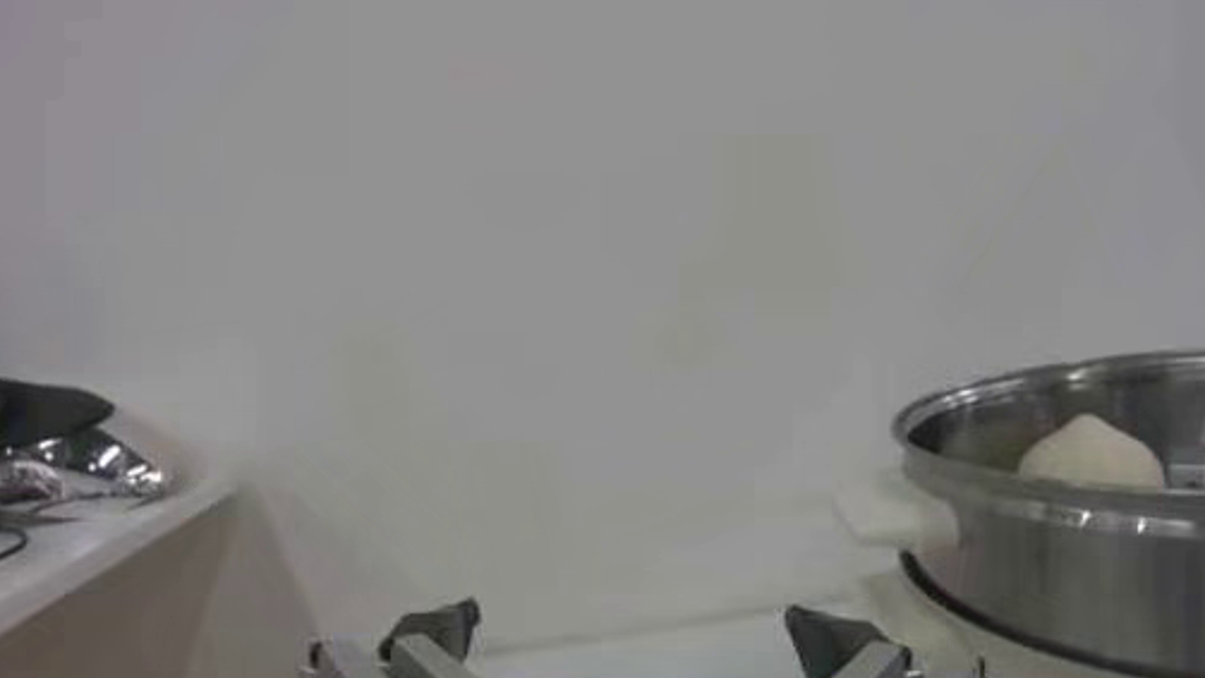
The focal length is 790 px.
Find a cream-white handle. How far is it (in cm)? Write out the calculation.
Position in the image: (897, 518)
Opposite edges: (837, 511), (952, 511)
Apparent size = 952 − 837 = 115 px
Physical size ≈ 5.3 cm
Distance from the camera = focal length × physical size ÷ apparent size = 790 × 5.3 ÷ 115 = 36.4 cm
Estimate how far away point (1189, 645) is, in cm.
28.5
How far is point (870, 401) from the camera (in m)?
0.693
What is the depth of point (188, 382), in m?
0.683
